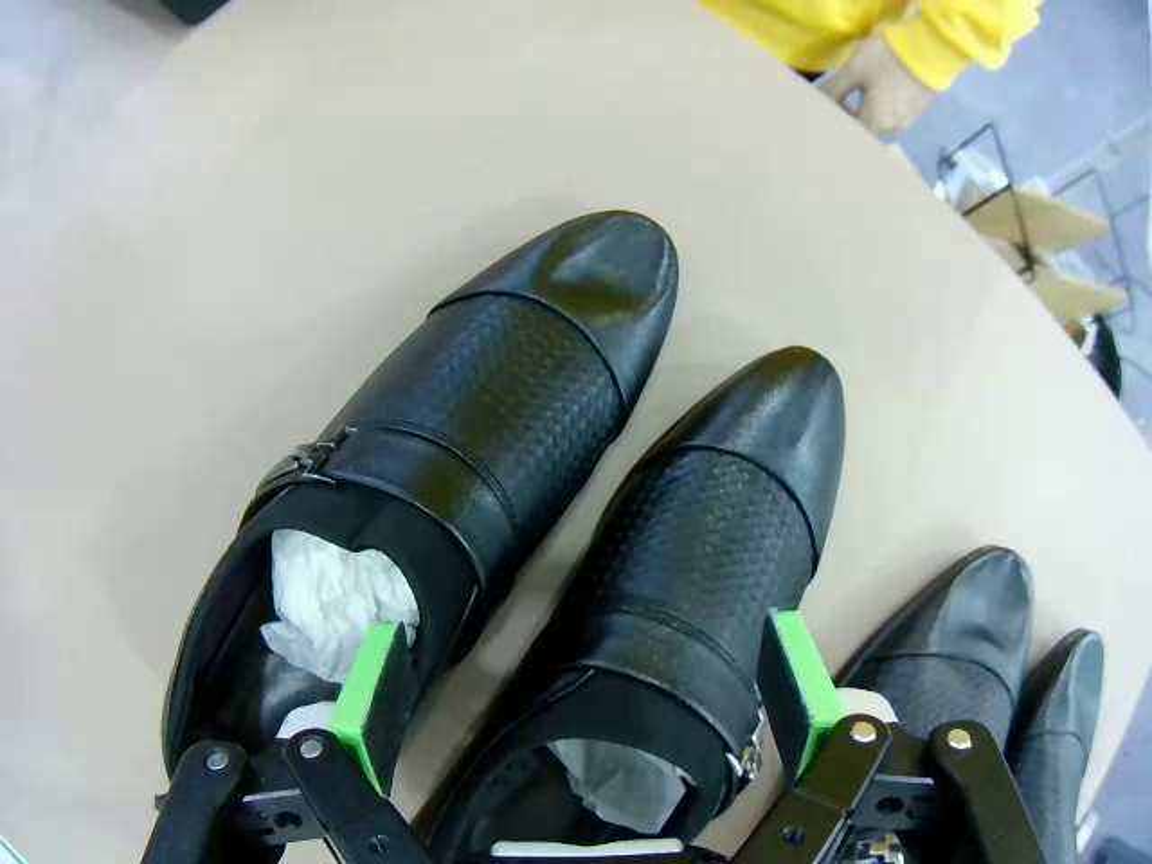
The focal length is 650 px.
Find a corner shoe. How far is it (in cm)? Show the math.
Location: (477, 431)
Edge pixels: (321, 435), (516, 571)
Size in the image = sqrt((516 - 321)**2 + (571 - 435)**2) = 238 px
True size ~ 7.2 cm
Distance from the camera = focal length * true size / size in the image = 650 * 7.2 / 238 = 19.7 cm
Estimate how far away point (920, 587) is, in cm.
28.2
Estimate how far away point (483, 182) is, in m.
0.277
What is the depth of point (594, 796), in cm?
19.8
